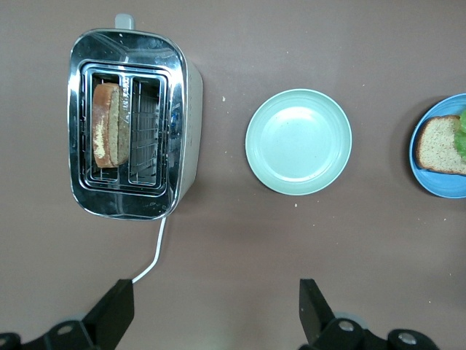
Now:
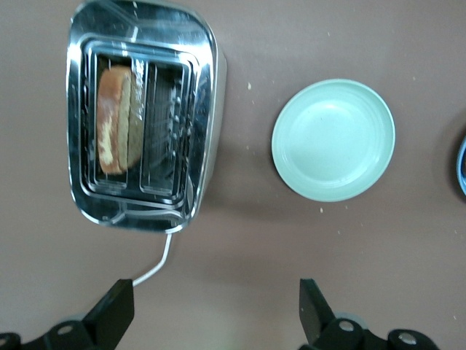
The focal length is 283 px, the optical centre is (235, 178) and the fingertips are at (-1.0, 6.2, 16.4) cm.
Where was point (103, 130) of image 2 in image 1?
[97, 131]
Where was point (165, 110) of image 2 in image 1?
[151, 120]
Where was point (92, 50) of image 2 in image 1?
[88, 71]
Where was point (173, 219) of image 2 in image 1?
[158, 207]
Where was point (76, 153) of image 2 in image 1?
[75, 154]
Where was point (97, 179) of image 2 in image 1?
[93, 177]
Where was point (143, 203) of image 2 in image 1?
[132, 193]
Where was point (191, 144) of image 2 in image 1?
[169, 142]
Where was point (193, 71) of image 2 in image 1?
[168, 83]
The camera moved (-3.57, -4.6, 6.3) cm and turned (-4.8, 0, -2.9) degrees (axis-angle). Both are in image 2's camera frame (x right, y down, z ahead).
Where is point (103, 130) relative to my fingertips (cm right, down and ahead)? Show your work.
Match in image 1: (97, 131)
Lens distortion: small
With the camera's turn undone = (97, 131) rotated by (4.8, 0, 2.9) degrees = (98, 99)
Parallax in y = 99 − 130 = -31 px
Pixels from centre = 99 − 178 = -79 px
Depth = (focal length × move down − pixels from centre × move ahead) ÷ parallax = (283 × (-4.6) − (-79) × 6.3) ÷ (-31) = (-1301.8 − (-497.7)) ÷ (-31) = -804.1 ÷ (-31) = 25.9 cm
Right of the camera = (x − centre x) × depth ÷ focal length = (103 − 235) × 25.9 ÷ 283 = -12.1 cm
Down from the camera = (y − centre y) × depth ÷ focal length = (130 − 178) × 25.9 ÷ 283 = -4.4 cm
From the fingertips = (right, down, depth) − fingertips = (-12.1, -4.4, 25.9) − (-1.0, 6.2, 16.4) = (-11.1, -10.6, 9.5) cm
Would closing now pinch that exact spot? no
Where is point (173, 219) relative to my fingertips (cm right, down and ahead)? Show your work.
Match in image 1: (158, 207)
Lens distortion: small
With the camera's turn undone = (158, 207) rotated by (4.8, 0, 2.9) degrees = (158, 179)
Parallax in y = 179 − 219 = -40 px
Pixels from centre = 179 − 178 = 1 px
Depth = (focal length × move down − pixels from centre × move ahead) ÷ parallax = (283 × (-4.6) − 1 × 6.3) ÷ (-40) = (-1301.8 − 6.3) ÷ (-40) = -1308.1 ÷ (-40) = 32.7 cm
Right of the camera = (x − centre x) × depth ÷ focal length = (173 − 235) × 32.7 ÷ 283 = -7.2 cm
Down from the camera = (y − centre y) × depth ÷ focal length = (219 − 178) × 32.7 ÷ 283 = 4.7 cm
From the fingertips = (right, down, depth) − fingertips = (-7.2, 4.7, 32.7) − (-1.0, 6.2, 16.4) = (-6.2, -1.5, 16.3) cm
Would closing now pinch that exact spot? no
